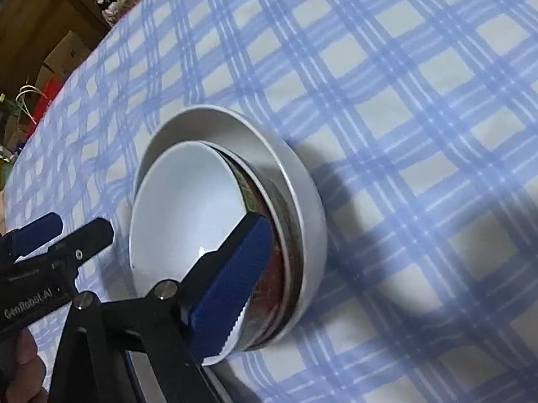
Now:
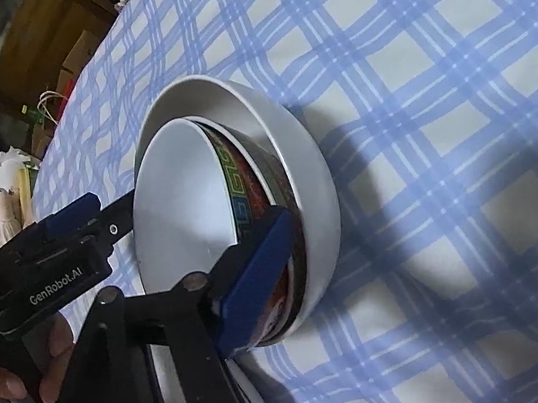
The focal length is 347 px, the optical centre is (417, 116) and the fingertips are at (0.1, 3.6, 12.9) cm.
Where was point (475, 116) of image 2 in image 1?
[446, 164]
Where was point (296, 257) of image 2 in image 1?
[293, 273]
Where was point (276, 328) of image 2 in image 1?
[265, 334]
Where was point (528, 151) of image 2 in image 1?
[489, 195]
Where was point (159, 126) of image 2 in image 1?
[168, 145]
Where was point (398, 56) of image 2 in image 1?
[383, 107]
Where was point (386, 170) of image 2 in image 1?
[368, 204]
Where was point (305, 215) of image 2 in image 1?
[304, 238]
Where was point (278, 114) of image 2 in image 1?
[281, 148]
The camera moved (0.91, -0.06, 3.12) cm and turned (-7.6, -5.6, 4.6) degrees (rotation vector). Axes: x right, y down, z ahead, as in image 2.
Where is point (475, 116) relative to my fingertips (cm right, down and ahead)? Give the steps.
Match in image 1: (446, 164)
Lens distortion: small
Corrected for the turn = (446, 164) rotated by (7.6, 5.6, -4.6) degrees = (482, 114)
Disparity in x = 482 − 475 = 7 px, too small to triangulate
Estimated depth ≈ 16.7 cm
Right of the camera = (x − centre x) × depth / focal length = (475 − 417) × 16.7 / 347 = 2.8 cm
Down from the camera = (y − centre y) × depth / focal length = (116 − 116) × 16.7 / 347 = 0.0 cm
From the fingertips = (right, down, depth) − fingertips = (2.8, 0.0, 16.7) − (0.1, 3.6, 12.9) = (2.7, -3.6, 3.8) cm
If I closed now, would that point be between the fingertips? no
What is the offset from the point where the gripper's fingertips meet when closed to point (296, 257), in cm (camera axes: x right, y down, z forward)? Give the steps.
Match in image 1: (293, 273)
Lens distortion: large, but it mostly cancels out here
Corrected for the turn = (293, 273) rotated by (7.6, 5.6, -4.6) degrees = (345, 224)
Disparity in x = 345 − 296 = 49 px
Pixels from centre = 345 − 417 = -72 px
Depth = (focal length × move right − pixels from centre × move ahead) / disparity = (347 × 0.91 − (-72) × 3.12) / 49 = (315.77 − (-224.64)) / 49 = 540.41 / 49 = 11.0 cm
Right of the camera ≈ -4.3 cm
Down from the camera ≈ 5.0 cm
From the fingertips = (right, down, depth) − fingertips = (-4.3, 5.0, 11.0) − (0.1, 3.6, 12.9) = (-4.4, 1.4, -1.9) cm
If I closed now, would that point be between the fingertips? maybe
